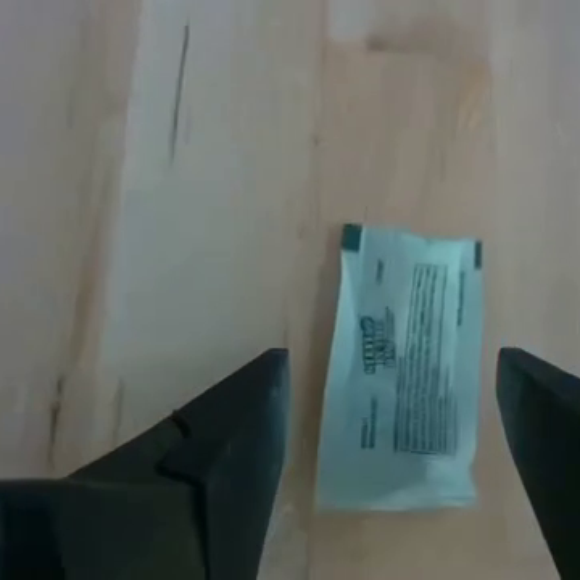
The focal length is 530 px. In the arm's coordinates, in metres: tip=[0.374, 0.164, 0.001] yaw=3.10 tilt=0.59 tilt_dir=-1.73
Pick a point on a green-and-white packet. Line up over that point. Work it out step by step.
Green-and-white packet: at (403, 372)
Where the gripper would land: (401, 379)
Error right in the picture ≈ 0.001 m
Error up in the picture ≈ 0.001 m
Picture right, in the arm's axes = (cos(yaw), sin(yaw)) = (cos(3.10), sin(3.10)) = (-0.999, 0.042)
Picture up, in the arm's axes = (-sin(yaw), cos(yaw)) = (-0.042, -0.999)
Move = error right · picture right + error up · picture up = 0.001 · (-0.999, 0.042) + 0.001 · (-0.042, -0.999) = (-0.001, -0.001) m
New position = tip + move = (0.374, 0.164) + (-0.001, -0.001) = (0.373, 0.163) m
Length of the move = √((-0.001)² + (-0.001)²) = 0.001 m
Lined up already (within 0.02 m)? 0.001 < 0.02, so yes
